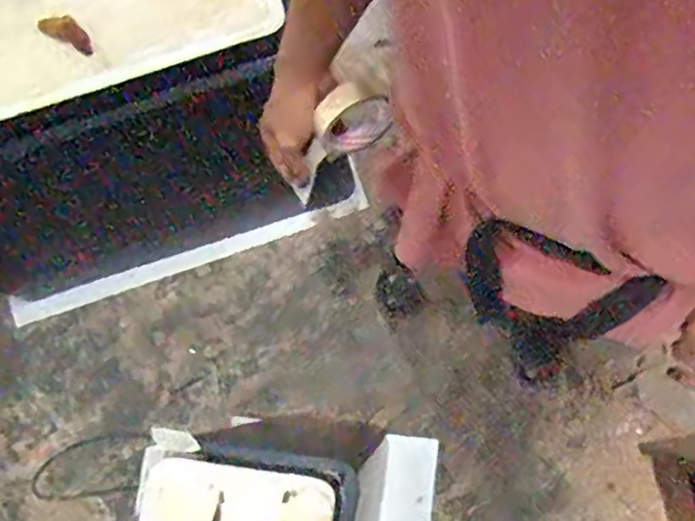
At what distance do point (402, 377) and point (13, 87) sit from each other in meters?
0.884

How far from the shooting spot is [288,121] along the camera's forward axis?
2.141 feet

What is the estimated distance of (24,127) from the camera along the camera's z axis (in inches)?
34.01

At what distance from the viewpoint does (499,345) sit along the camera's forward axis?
1.367 metres

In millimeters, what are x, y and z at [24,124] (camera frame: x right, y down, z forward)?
(-400, -168, 858)

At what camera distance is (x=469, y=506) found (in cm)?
132.2

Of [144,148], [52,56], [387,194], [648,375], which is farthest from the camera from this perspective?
[387,194]

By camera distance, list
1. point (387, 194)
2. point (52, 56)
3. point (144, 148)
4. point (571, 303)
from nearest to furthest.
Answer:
1. point (571, 303)
2. point (52, 56)
3. point (144, 148)
4. point (387, 194)

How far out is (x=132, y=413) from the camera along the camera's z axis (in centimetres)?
140.6

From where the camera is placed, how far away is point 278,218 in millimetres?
1497

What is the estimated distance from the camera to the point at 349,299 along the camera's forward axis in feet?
4.746

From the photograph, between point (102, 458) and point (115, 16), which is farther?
point (102, 458)

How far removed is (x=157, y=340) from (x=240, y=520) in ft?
2.561

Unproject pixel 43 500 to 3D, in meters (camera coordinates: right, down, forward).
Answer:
(-0.622, 0.495, 1.372)

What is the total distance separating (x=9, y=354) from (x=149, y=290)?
0.329m

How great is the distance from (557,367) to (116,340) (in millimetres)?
949

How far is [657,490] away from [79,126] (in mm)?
1239

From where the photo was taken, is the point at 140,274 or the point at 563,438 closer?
the point at 563,438

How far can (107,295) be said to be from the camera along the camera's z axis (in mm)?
1470

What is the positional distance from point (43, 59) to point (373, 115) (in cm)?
43.1

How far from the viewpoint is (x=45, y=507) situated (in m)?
1.394

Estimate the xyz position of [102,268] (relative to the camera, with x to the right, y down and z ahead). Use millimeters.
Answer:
(-540, 21, 1499)

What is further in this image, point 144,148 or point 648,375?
point 648,375
